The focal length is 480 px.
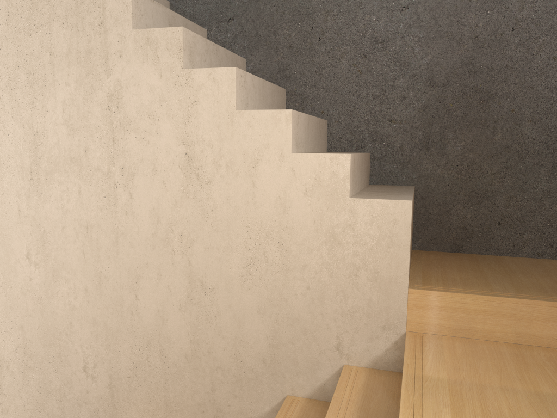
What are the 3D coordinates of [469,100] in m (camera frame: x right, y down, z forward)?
(1.01, -0.57, 2.55)

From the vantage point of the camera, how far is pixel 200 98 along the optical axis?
212cm

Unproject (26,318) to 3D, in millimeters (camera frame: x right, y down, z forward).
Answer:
(-1327, 574, 2539)

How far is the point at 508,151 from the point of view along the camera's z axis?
2523 mm

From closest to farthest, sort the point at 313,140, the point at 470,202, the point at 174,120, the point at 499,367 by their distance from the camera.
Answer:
1. the point at 499,367
2. the point at 174,120
3. the point at 313,140
4. the point at 470,202

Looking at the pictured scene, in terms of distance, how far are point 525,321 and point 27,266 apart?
2342mm

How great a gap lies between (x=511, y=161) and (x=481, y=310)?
999 millimetres

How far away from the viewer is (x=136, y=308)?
2338 millimetres

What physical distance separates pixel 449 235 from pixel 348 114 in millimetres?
876

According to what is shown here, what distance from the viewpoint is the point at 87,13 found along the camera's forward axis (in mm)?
2226

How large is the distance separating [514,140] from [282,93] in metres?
1.26

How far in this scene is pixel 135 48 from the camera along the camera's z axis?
7.15ft

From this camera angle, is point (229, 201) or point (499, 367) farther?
point (229, 201)

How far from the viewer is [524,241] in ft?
8.37

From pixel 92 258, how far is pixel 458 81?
2.09 metres

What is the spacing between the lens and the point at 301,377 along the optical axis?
2.14m

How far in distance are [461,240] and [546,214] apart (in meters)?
0.44

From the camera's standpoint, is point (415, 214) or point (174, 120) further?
point (415, 214)

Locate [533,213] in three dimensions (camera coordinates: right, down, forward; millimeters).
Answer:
(1336, 24, 2523)

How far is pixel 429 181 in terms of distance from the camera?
265cm

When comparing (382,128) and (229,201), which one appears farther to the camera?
(382,128)

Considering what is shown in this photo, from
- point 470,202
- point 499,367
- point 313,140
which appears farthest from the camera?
point 470,202

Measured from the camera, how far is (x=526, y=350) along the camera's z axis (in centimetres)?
180
